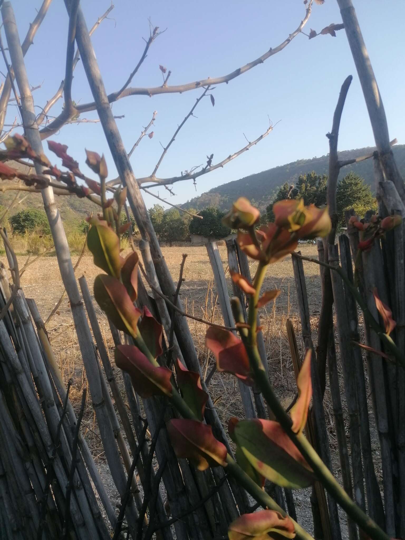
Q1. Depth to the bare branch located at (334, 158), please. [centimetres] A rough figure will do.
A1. Looks like 113 centimetres.

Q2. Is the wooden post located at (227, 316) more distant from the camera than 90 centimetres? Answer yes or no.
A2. Yes.

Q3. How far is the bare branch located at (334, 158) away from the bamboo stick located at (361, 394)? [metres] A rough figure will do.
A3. That's roughly 0.75 metres.

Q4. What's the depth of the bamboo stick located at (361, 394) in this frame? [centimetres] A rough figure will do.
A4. Roughly 138 centimetres from the viewpoint.

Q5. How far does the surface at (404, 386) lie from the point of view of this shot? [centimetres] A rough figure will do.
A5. The camera is 125 centimetres from the surface at (404, 386).

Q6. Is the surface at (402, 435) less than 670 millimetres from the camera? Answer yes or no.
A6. No.

